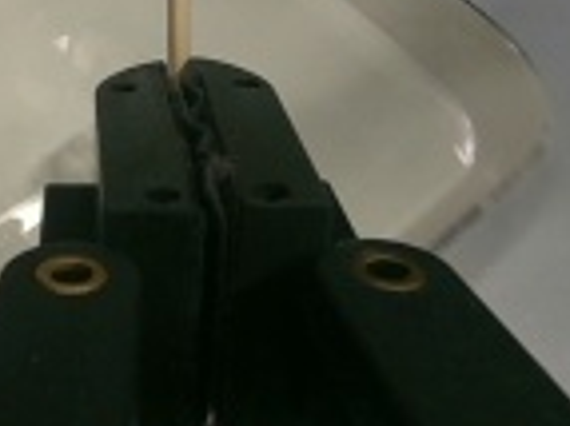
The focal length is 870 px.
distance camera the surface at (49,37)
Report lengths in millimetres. around 190 millimetres
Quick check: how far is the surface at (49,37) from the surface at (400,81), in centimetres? around 8.6 centimetres
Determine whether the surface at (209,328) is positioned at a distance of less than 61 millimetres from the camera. no
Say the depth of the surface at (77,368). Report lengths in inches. around 2.4 inches
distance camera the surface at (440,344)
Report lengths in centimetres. around 6.9 centimetres
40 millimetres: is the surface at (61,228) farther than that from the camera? yes
